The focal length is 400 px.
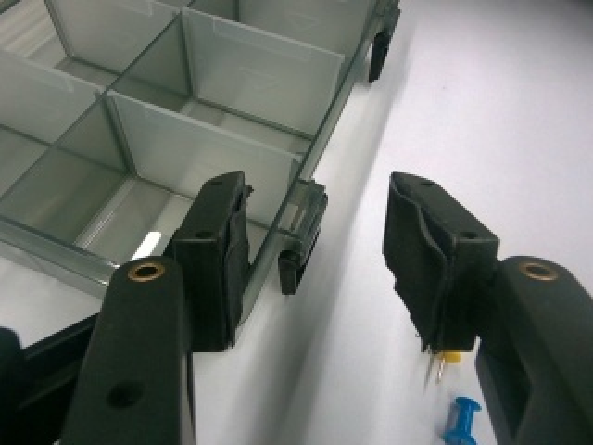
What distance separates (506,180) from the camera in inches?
7.05

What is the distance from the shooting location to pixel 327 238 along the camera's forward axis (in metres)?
0.151

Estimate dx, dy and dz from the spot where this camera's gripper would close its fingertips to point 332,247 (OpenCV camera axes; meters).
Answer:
(0.005, 0.007, 0.037)

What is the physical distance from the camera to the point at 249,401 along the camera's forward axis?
0.117m

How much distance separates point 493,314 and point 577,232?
0.121m

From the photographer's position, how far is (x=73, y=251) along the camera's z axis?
9.0cm

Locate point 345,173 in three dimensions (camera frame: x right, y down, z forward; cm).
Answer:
(2.1, -2.1, 17.0)

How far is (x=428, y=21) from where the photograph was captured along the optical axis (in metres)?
0.247

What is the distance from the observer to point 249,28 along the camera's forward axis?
14.4 centimetres

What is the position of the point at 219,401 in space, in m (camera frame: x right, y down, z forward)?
(-0.022, 0.052, 0.116)

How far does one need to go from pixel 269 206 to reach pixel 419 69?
0.136 meters

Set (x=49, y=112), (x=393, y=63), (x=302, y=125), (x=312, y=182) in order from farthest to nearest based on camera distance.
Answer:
(x=393, y=63)
(x=302, y=125)
(x=49, y=112)
(x=312, y=182)

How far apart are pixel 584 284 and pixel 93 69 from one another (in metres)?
0.225

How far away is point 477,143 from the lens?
7.50 inches

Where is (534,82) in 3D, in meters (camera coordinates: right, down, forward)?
(0.132, -0.078, 0.225)

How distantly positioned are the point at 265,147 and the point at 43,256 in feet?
0.205

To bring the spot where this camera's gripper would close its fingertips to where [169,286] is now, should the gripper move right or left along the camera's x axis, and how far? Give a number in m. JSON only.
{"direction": "left", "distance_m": 0.030}

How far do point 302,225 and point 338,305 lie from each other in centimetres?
3.9

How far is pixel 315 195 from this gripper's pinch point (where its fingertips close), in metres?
0.011

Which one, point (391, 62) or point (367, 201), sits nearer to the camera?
point (367, 201)

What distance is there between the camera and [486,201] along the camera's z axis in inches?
6.74

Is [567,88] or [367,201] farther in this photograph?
[567,88]

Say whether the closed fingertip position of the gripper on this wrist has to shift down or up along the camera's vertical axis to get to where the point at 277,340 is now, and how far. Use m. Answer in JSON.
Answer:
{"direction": "down", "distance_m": 0.035}

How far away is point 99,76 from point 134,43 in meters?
0.028

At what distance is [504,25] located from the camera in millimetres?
256

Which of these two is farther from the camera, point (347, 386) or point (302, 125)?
point (302, 125)

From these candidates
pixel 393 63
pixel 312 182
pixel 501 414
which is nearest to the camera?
pixel 501 414
